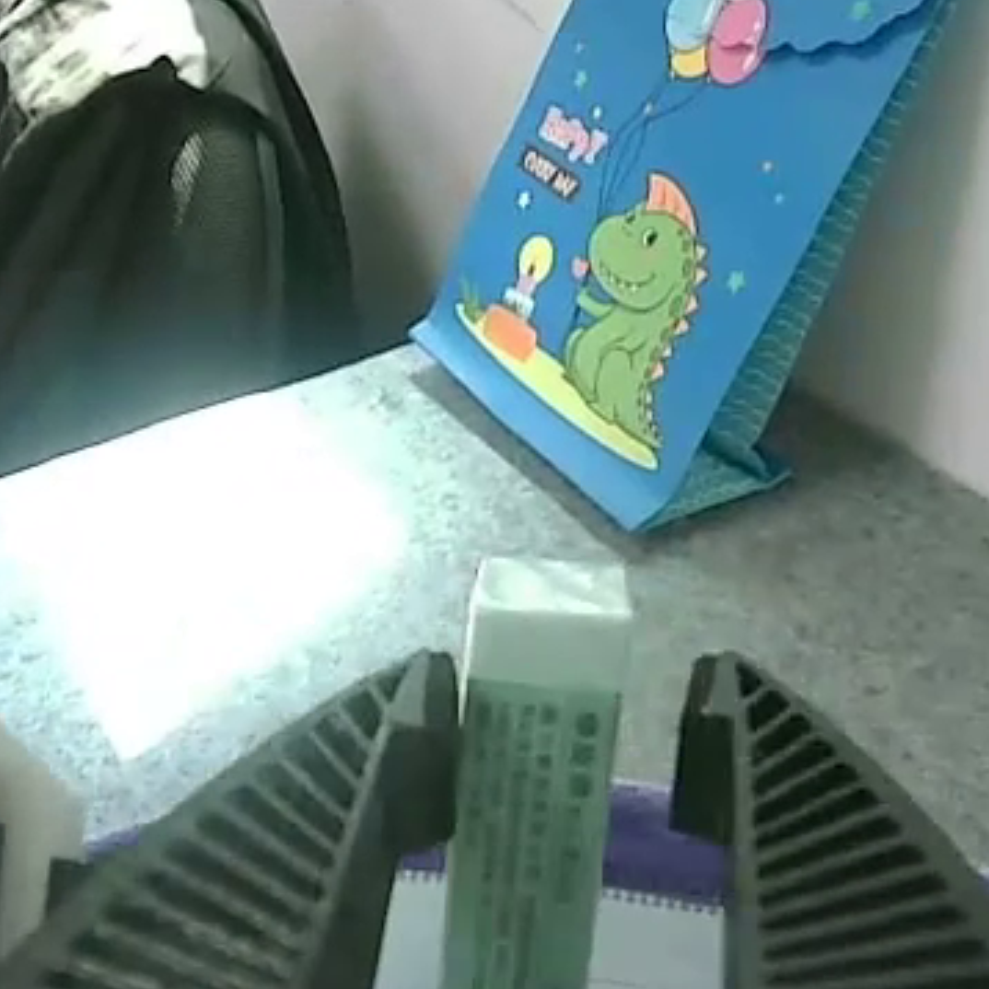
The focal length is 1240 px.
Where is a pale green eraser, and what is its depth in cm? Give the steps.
Pixel: (529, 863)
Edge pixels: (454, 831), (606, 844)
Size in the image = sqrt((606 - 454)**2 + (844 - 831)**2) = 153 px
Physical size ~ 1.6 cm
Depth = focal length * physical size / size in the image = 1240 * 1.6 / 153 = 13.0 cm
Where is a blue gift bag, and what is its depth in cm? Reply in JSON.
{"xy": [716, 145], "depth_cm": 51.1}
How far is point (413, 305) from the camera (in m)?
0.91
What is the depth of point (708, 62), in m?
0.52
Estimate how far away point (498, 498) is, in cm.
53.1
